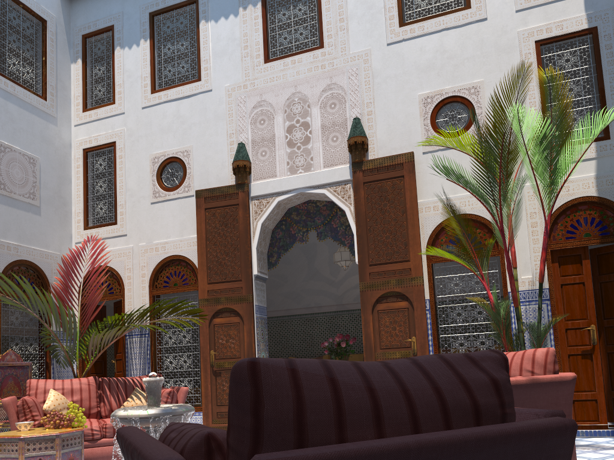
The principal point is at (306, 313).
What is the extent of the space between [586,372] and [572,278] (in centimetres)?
77

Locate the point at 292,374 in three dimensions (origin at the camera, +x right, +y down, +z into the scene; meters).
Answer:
(-0.02, 0.09, 0.80)

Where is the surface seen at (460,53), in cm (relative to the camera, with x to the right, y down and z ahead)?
(138, -233, 470)

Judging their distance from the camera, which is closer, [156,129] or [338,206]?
[338,206]

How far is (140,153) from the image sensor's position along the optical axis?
5.84 metres

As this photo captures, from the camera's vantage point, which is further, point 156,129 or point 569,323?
point 156,129

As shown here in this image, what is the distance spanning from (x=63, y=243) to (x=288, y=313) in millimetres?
3067

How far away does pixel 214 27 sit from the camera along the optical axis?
222 inches

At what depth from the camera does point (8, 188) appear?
209 inches

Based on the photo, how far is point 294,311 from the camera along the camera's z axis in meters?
7.54

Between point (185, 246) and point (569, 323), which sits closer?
point (569, 323)

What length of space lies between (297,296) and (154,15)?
386 centimetres

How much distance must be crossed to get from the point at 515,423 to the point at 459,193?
4058 mm

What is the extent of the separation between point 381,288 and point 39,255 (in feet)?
12.0

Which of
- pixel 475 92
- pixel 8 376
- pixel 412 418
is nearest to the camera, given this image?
pixel 412 418

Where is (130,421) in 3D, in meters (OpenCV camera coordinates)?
(-0.84, 0.52, 2.50)

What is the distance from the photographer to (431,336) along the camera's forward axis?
4583 mm

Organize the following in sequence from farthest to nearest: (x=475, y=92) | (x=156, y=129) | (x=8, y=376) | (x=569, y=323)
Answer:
1. (x=156, y=129)
2. (x=8, y=376)
3. (x=475, y=92)
4. (x=569, y=323)

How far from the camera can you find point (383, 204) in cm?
476

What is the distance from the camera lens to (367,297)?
15.6ft

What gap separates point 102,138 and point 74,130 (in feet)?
1.51

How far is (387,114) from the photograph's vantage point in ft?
16.0

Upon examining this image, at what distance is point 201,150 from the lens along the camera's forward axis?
5561mm
